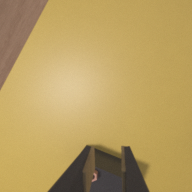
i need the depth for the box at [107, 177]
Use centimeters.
40.2cm.

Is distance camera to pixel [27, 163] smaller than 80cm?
Yes.

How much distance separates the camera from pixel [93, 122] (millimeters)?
461mm.

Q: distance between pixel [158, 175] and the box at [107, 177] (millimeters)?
121mm.

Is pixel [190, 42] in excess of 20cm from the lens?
Yes.

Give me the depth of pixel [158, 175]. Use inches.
17.4in.

